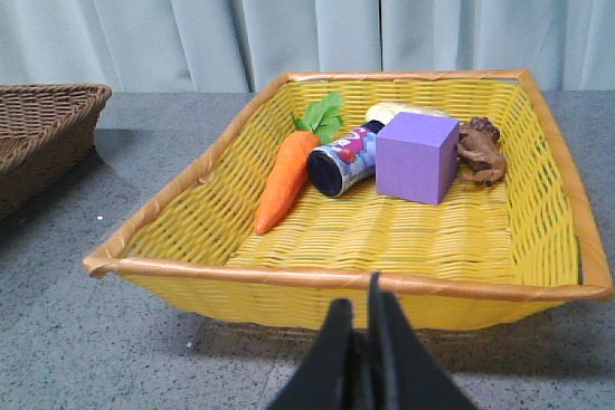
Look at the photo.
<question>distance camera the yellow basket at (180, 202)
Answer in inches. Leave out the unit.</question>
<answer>16.2</answer>
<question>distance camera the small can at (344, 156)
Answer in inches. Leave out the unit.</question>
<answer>19.5</answer>
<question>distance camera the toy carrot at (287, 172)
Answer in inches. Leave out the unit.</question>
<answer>19.6</answer>
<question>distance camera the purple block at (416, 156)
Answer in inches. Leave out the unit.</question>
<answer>18.6</answer>
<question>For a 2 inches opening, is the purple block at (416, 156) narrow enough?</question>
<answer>no</answer>
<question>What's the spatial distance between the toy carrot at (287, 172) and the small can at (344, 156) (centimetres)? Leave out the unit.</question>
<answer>5.4</answer>
